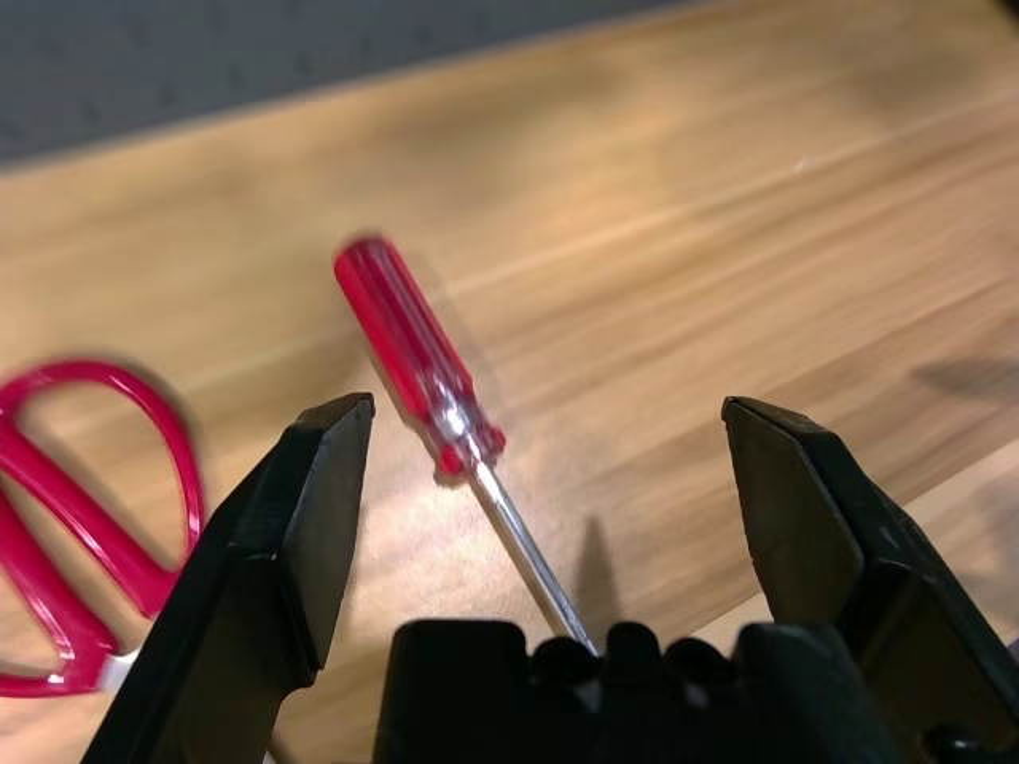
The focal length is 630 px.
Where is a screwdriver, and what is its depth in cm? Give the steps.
Position in the image: (405, 343)
Opposite edges: (436, 467), (501, 430)
Span in the image = √((501 − 436)² + (467 − 430)²) = 75 px
Actual span ≈ 2.4 cm
Distance from the camera = focal length × actual span ÷ span in the image = 630 × 2.4 ÷ 75 = 20.2 cm
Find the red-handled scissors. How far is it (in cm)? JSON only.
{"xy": [96, 524], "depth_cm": 18.0}
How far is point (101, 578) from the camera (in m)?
0.178
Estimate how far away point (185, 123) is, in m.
0.230
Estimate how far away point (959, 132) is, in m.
0.284
